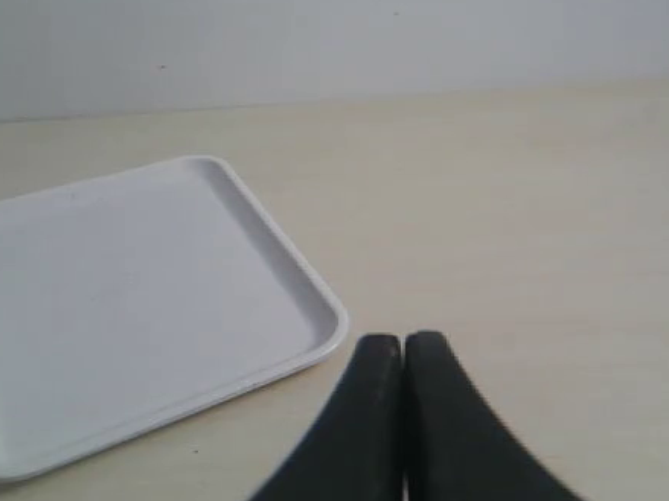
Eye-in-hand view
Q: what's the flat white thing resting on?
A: a pale tabletop
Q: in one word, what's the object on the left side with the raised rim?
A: tray
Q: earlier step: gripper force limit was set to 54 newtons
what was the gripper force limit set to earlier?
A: it was set to 54 newtons.
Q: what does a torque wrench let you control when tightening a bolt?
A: how much torque is applied
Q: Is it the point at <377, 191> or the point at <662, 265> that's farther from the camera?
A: point at <377, 191>
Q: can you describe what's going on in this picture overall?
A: a shallow white tray with a raised rim sits on a pale tabletop, partly cut off at the left edge. two dark gripper fingers poke in from the bottom, close together. the tray looks empty and there's a plain light wall or backdrop behind.
